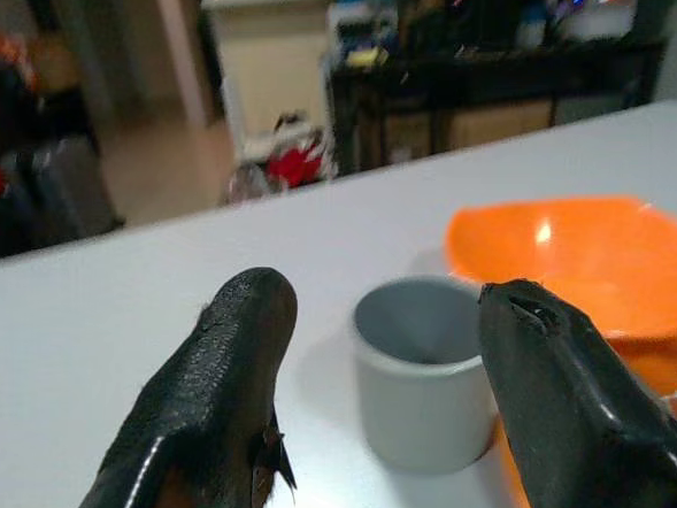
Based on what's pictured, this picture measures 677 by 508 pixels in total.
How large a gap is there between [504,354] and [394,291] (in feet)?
0.669

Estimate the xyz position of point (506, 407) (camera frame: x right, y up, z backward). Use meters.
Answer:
(0.031, -0.028, -0.086)

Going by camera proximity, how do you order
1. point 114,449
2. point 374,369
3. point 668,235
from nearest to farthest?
point 114,449
point 374,369
point 668,235

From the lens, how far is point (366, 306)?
0.286 meters

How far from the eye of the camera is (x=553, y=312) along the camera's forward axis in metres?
0.076

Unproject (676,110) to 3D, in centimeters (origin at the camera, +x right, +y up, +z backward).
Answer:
(64.9, 27.5, -88.8)

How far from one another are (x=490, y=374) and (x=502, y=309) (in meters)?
0.016

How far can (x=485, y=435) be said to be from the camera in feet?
0.849

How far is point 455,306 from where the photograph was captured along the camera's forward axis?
277 millimetres

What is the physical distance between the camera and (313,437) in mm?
288

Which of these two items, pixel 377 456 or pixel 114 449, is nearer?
pixel 114 449

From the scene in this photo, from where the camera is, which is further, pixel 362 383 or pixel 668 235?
pixel 668 235

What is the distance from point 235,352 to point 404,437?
20.9 cm

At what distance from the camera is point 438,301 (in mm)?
285

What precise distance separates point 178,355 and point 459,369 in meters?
0.180

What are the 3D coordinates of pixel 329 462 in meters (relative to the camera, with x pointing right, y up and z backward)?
(-0.005, -0.121, -0.272)

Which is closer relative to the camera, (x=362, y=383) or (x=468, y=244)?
(x=362, y=383)

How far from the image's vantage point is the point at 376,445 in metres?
0.268

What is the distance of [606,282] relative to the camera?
375 millimetres

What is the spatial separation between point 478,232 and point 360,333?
0.585ft

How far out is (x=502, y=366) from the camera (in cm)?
8.8

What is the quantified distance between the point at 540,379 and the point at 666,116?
102.1cm

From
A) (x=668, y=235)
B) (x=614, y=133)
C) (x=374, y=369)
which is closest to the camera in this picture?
(x=374, y=369)
